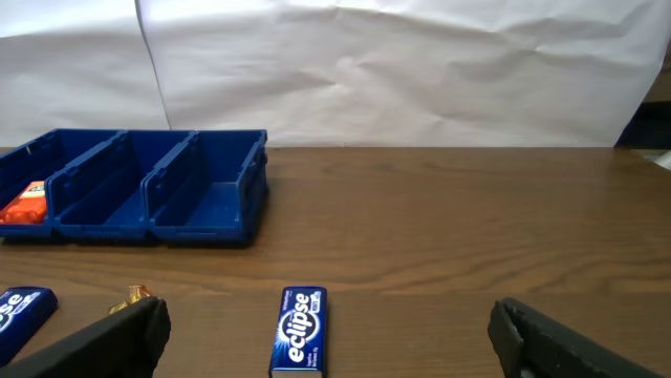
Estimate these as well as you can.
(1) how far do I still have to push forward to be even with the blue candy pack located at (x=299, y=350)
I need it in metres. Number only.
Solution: 0.089
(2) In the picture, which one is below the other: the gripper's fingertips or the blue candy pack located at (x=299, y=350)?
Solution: the blue candy pack located at (x=299, y=350)
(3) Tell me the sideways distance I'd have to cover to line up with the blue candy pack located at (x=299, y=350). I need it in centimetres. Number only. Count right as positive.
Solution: -2.7
